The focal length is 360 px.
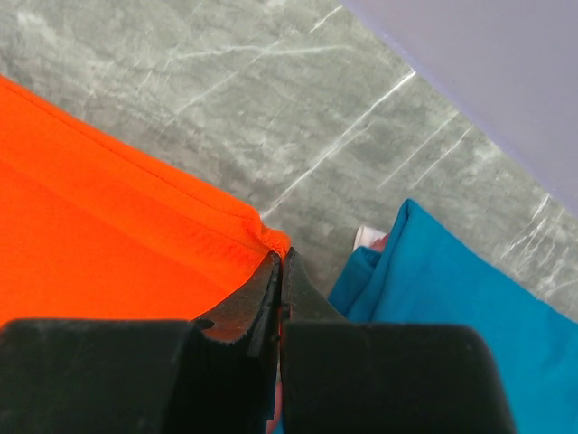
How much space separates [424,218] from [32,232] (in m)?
0.201

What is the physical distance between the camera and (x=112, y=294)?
0.188 m

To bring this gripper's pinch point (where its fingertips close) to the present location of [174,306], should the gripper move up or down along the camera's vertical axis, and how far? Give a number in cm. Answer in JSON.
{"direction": "down", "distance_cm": 3.1}

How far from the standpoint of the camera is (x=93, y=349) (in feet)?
0.106

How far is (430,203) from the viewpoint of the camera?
10.18 inches

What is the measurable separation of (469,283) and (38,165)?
229 millimetres

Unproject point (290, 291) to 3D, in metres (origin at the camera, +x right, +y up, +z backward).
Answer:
(-0.002, -0.021, -0.098)

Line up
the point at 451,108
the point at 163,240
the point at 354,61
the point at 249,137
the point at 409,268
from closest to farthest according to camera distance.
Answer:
the point at 409,268
the point at 163,240
the point at 249,137
the point at 354,61
the point at 451,108

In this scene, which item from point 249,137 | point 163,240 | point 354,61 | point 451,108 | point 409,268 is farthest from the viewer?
point 451,108

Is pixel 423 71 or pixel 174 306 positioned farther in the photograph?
pixel 423 71

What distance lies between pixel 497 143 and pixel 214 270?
0.237m

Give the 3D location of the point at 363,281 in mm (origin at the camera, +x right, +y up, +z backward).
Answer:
(33, -33, -176)

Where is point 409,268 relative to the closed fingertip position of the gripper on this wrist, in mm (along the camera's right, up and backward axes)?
(60, -7, -22)

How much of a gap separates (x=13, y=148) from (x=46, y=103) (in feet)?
0.090

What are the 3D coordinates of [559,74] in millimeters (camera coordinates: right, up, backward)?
(206, 110, -274)

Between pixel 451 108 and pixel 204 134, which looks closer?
pixel 204 134

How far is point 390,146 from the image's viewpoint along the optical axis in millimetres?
248

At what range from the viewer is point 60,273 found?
0.599 ft

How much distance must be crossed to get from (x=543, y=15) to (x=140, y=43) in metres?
0.284

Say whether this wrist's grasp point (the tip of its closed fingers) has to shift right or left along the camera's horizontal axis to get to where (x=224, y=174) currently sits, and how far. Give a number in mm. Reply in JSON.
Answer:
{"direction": "left", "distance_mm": 37}

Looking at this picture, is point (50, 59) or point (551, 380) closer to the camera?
point (50, 59)

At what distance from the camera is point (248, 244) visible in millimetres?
192

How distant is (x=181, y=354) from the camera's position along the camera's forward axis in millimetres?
33

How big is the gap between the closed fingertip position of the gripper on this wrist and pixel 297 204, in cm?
8.1

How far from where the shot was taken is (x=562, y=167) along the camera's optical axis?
297mm

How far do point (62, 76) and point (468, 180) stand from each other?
0.891 feet

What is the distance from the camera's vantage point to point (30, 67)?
7.03 inches
